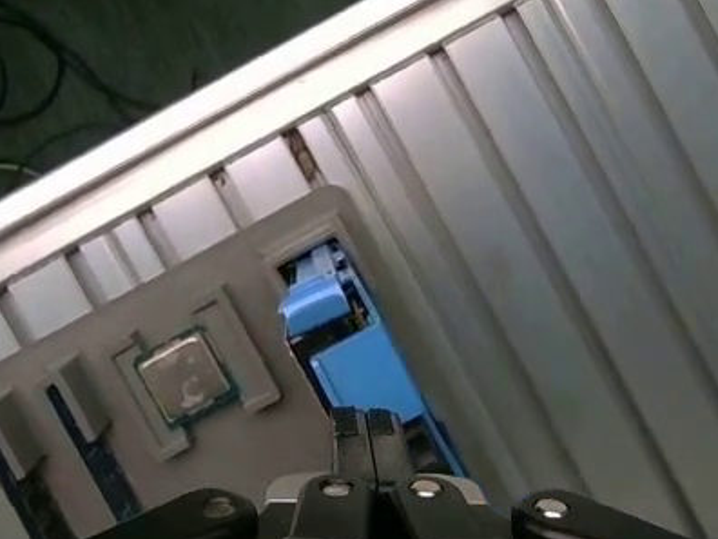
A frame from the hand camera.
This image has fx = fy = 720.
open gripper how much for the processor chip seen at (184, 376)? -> Approximately 3.5 cm.
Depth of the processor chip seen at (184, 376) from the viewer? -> Approximately 32.5 cm.
